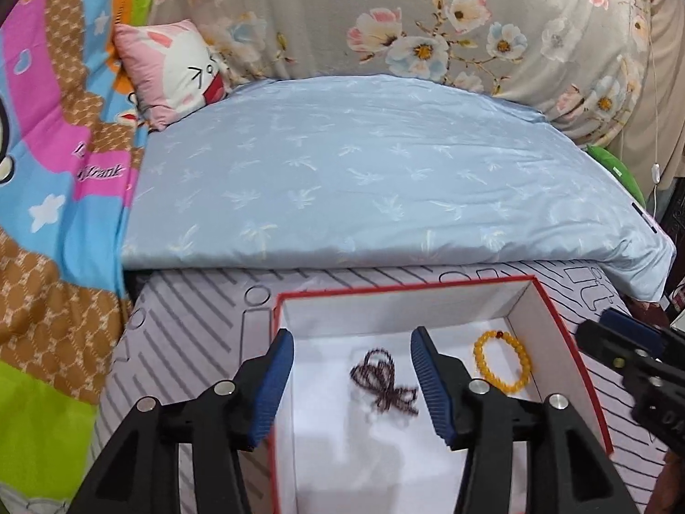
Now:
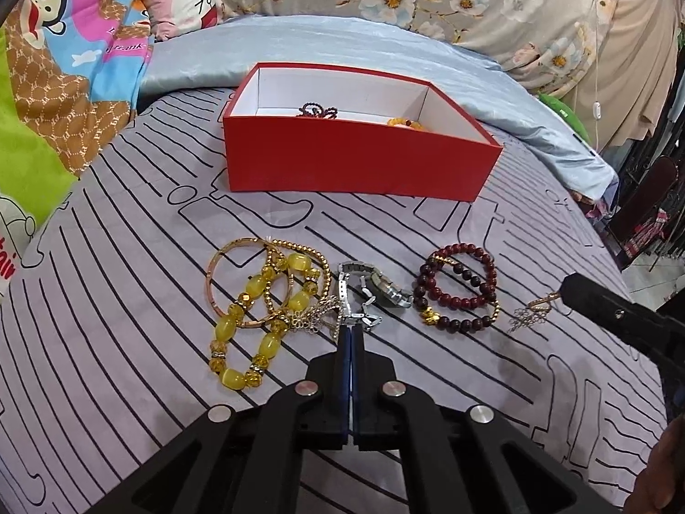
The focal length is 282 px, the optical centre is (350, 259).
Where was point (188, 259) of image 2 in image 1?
out of view
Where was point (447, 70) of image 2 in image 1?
[510, 158]
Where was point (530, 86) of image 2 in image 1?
[576, 135]
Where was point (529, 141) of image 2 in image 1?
[609, 262]
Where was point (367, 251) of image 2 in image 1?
out of view
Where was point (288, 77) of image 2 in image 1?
[333, 307]
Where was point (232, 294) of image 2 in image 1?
out of view
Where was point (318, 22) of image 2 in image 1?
[342, 87]
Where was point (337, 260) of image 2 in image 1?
out of view
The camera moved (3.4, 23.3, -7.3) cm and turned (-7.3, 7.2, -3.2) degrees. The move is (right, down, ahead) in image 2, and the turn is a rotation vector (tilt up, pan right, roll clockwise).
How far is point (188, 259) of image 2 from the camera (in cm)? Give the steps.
Same point in image 1: out of view, so can't triangulate
Estimated depth ≈ 16.5 cm
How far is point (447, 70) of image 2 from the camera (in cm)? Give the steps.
Same point in image 1: (510, 158)
Lens distortion: too large to triangulate
Estimated depth ≈ 58.9 cm
